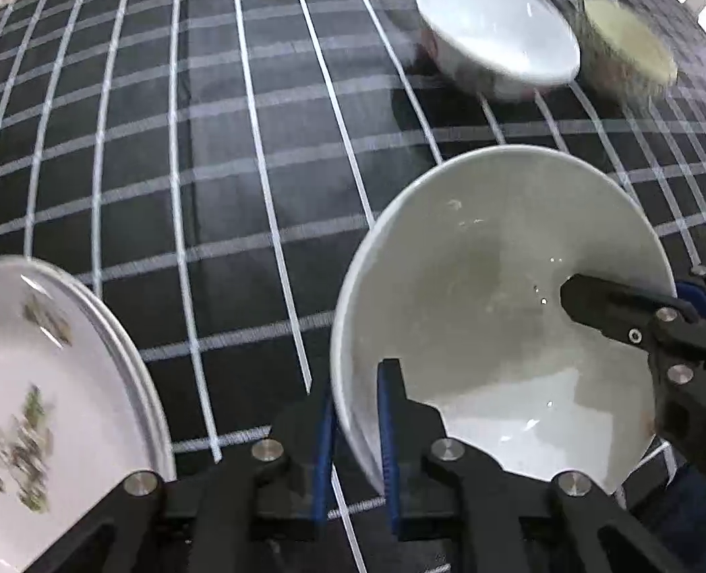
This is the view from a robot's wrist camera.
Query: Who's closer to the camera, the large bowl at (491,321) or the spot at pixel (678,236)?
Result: Closer: the large bowl at (491,321)
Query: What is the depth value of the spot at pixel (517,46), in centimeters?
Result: The depth is 24.9 centimeters.
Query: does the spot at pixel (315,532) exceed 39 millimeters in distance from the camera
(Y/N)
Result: Y.
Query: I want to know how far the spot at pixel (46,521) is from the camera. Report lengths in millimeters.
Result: Roughly 131 millimeters.
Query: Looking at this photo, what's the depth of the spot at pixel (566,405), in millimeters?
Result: The camera is 137 millimeters from the spot at pixel (566,405).
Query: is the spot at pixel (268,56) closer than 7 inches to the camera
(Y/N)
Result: N.
